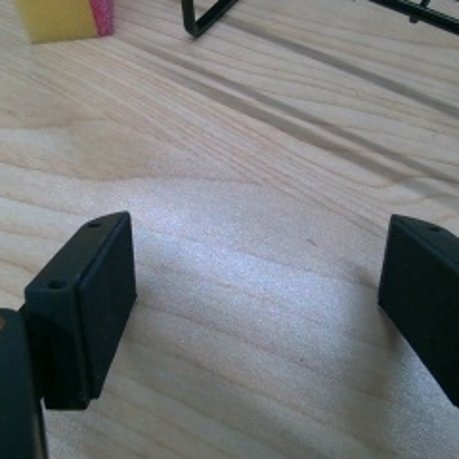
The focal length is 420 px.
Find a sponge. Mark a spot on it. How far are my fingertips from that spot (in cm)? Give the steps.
Where the fingertips would meet: pixel (257, 253), depth: about 11.2 cm
Sponge: pixel (58, 20), depth: about 14.6 cm
Forward = object depth - fingertip depth = 14.6 - 11.2 = 3.4 cm
Right of the fingertips: about -6.8 cm
Down from the fingertips: about -8.0 cm
Distance = sqrt(forward^2 + right^2 + down^2) = sqrt(3.4^2 + (-6.8)^2 + (-8.0)^2) = 11.0 cm
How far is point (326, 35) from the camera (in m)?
0.155
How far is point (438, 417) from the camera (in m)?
0.093
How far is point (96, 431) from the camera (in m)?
0.091
